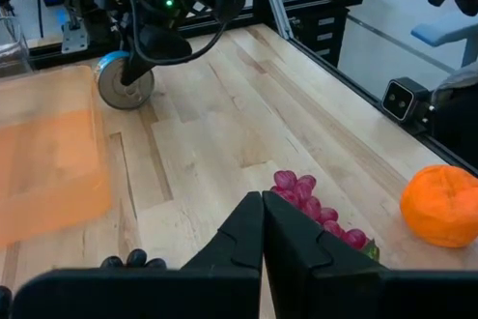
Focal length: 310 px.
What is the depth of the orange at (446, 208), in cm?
28.4
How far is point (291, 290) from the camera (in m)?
0.07
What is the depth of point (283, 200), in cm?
9.9
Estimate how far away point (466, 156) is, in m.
0.38
